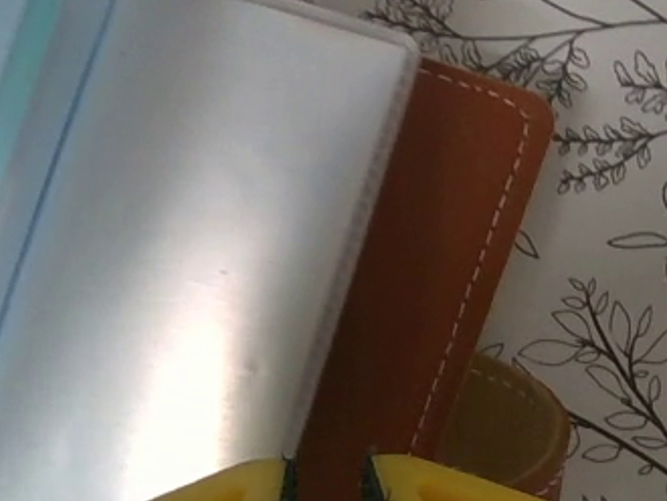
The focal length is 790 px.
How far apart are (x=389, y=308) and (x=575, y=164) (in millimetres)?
38

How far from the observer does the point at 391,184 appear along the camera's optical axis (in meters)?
0.124

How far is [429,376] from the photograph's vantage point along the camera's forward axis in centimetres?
12.4

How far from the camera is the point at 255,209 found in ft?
0.378

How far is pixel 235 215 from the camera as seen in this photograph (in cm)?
11.6

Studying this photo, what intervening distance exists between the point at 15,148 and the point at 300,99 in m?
0.048

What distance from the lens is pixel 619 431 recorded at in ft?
0.421

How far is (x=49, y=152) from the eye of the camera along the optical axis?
0.125 metres

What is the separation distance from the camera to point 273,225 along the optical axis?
4.52 inches

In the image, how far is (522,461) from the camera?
128mm

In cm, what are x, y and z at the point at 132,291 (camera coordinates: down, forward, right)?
(0.6, 12.0, -3.1)

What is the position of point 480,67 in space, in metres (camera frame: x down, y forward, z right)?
(-0.030, 0.128, 0.024)

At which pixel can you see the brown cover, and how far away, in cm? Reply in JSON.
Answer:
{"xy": [447, 255], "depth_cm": 12.3}

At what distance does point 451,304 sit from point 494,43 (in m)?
0.043
